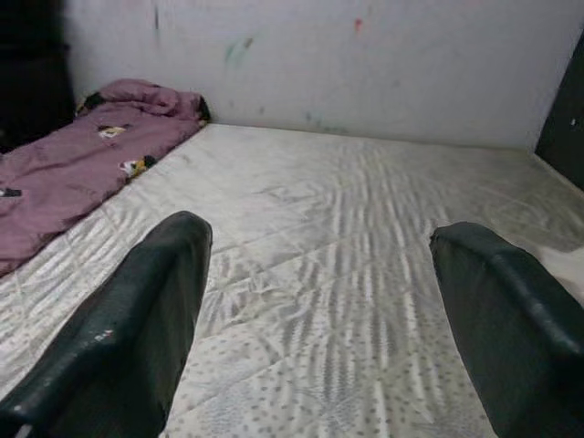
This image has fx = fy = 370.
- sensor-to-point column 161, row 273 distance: 7 cm
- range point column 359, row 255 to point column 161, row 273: 72 cm
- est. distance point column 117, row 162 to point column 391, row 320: 86 cm
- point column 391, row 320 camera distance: 62 cm
